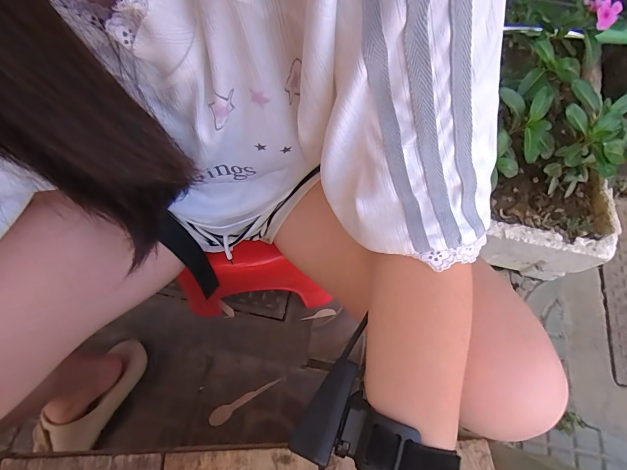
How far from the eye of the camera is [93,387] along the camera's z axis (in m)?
0.598

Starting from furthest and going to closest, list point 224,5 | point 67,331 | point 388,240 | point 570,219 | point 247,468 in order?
point 570,219, point 67,331, point 247,468, point 388,240, point 224,5

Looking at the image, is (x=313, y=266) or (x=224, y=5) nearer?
(x=224, y=5)

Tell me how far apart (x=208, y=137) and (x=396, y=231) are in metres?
0.144

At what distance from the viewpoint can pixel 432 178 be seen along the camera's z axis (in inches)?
8.14

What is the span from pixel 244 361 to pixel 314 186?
1.588ft

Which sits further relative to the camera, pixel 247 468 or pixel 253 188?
pixel 253 188

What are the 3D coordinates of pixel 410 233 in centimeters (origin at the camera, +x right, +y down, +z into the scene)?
(6.4, -0.1, 22.7)

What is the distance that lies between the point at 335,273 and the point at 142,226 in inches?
7.94

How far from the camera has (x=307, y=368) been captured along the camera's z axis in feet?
2.324

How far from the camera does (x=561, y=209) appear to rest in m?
0.678

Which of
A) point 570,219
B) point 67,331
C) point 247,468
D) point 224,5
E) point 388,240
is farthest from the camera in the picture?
point 570,219

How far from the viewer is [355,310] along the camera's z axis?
0.379 meters

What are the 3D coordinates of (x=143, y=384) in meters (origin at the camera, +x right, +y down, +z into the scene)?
(-0.340, 0.300, 0.695)

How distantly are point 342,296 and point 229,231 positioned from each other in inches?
6.29

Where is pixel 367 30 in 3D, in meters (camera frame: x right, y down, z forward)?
(0.023, -0.087, 0.148)

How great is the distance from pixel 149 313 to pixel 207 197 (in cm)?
48.8

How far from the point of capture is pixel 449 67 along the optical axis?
0.166 m

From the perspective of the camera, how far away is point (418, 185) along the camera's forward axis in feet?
0.694

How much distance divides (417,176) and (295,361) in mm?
596

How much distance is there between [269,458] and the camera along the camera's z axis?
30.5 cm

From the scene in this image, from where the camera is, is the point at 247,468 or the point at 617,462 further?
the point at 617,462

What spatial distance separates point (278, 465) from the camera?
304mm
